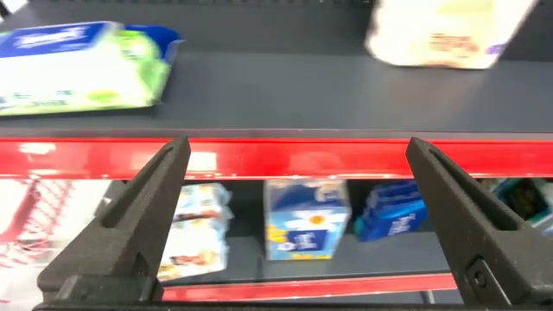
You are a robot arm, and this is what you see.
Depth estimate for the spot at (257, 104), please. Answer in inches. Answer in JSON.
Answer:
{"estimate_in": 11.4}
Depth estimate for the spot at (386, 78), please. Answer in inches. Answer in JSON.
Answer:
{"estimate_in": 13.2}
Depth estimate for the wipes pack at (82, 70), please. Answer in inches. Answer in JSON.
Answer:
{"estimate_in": 9.2}
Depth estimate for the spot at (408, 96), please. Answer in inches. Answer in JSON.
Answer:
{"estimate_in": 12.4}
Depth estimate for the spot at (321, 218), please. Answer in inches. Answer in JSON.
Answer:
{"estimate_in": 19.2}
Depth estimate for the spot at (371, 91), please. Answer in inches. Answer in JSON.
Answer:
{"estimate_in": 12.5}
